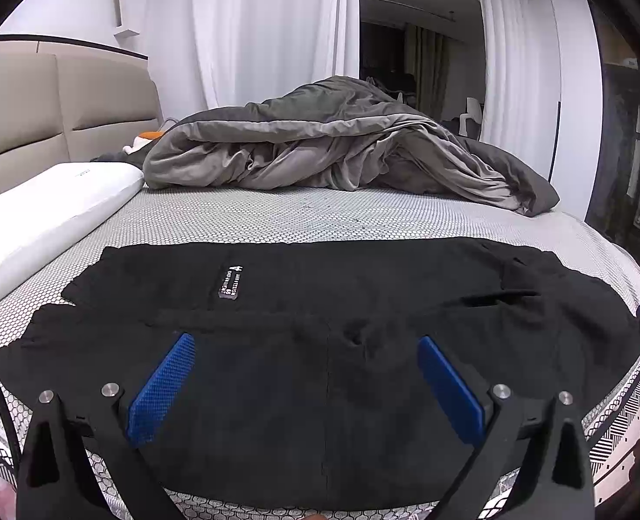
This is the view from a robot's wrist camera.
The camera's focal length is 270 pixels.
What's the camera-distance offset of the spot at (339, 145) beyond the spot at (443, 392)?
A) 28.5 centimetres
B) 61.5 centimetres
B
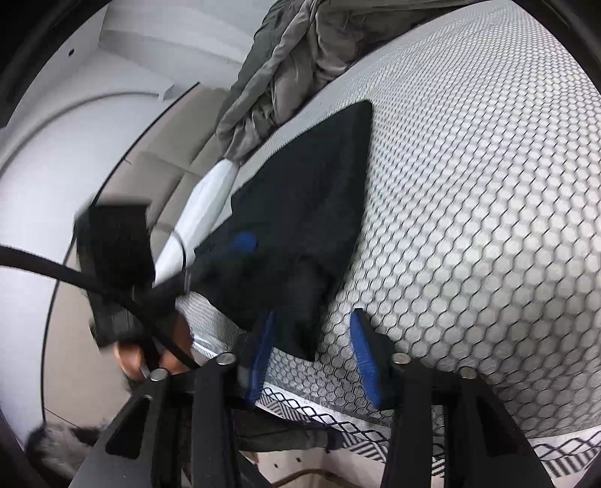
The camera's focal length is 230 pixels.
What's the camera-distance offset of the spot at (130, 195) beyond the spot at (346, 249)?
A) 207.6 centimetres
B) 95.5 centimetres
C) 43.9 centimetres
D) 20.2 centimetres
B
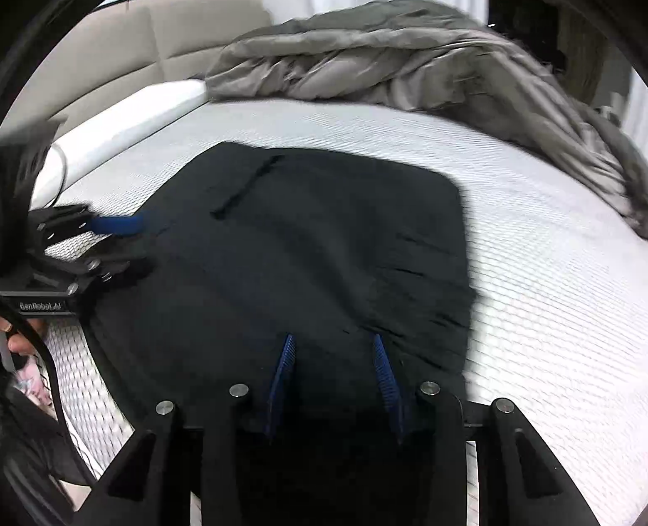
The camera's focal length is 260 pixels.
What's the camera-distance offset of the spot at (361, 69) beyond the spot at (226, 458)?
A) 359.5 centimetres
B) 44.1 centimetres
C) 178.6 centimetres
D) 88.7 centimetres
B
